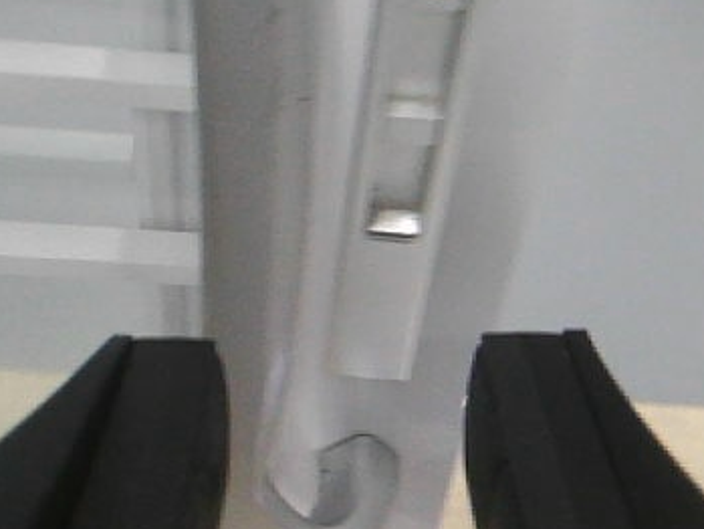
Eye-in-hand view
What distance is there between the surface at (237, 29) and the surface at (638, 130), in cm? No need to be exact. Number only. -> 166
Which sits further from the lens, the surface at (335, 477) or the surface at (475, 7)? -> surface at (335, 477)
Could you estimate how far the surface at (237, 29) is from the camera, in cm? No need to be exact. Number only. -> 20
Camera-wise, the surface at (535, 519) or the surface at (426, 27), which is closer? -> surface at (535, 519)
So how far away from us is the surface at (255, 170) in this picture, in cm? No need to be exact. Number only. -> 23
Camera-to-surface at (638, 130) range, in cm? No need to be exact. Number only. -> 176
